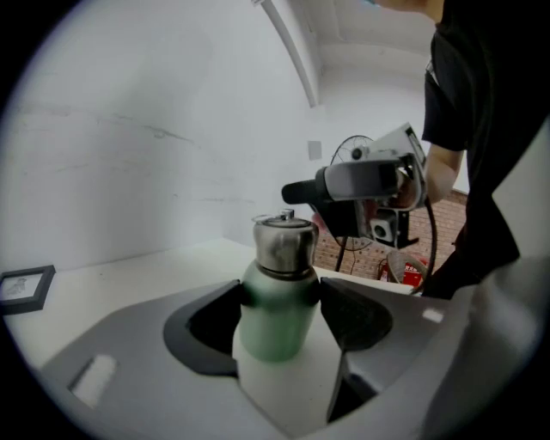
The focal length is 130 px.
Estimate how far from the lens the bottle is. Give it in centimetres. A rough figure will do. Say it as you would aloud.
nine centimetres
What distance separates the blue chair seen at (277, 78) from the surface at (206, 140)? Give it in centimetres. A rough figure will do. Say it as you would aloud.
blue chair not found
